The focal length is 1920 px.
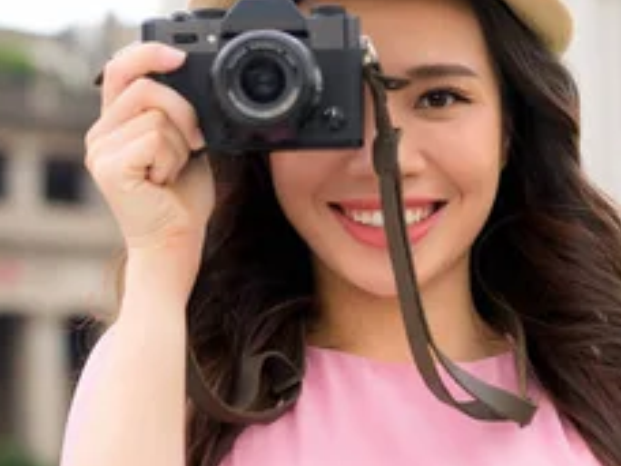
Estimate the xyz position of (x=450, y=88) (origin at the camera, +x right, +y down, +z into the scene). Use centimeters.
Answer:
(15, -16, 211)

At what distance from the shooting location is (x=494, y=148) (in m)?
2.14

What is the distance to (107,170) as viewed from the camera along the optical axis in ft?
6.23

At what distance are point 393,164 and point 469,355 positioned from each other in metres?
0.35

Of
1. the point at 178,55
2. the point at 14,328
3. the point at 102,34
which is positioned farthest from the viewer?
the point at 14,328

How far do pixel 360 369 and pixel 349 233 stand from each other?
0.51 ft

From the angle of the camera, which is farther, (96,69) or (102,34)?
(102,34)

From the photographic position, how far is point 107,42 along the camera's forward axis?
444 centimetres

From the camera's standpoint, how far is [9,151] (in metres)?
45.7

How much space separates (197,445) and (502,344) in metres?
0.41

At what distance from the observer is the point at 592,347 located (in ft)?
7.34

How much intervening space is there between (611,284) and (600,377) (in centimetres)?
12

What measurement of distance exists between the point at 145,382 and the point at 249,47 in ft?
1.12

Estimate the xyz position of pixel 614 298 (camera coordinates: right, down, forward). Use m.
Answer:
(0.36, 0.08, 2.27)

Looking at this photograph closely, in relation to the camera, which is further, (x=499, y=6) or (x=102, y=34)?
(x=102, y=34)

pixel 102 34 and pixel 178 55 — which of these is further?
pixel 102 34

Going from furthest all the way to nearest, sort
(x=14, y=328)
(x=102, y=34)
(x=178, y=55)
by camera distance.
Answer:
(x=14, y=328) → (x=102, y=34) → (x=178, y=55)

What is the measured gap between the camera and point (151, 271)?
1.93 meters

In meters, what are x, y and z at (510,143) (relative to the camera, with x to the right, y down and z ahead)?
(0.24, -0.11, 2.28)

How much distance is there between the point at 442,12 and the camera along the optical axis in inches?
83.3

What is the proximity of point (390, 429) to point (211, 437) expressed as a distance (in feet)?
0.64

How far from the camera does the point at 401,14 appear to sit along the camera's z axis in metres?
2.09

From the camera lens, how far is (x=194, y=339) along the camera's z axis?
86.6 inches
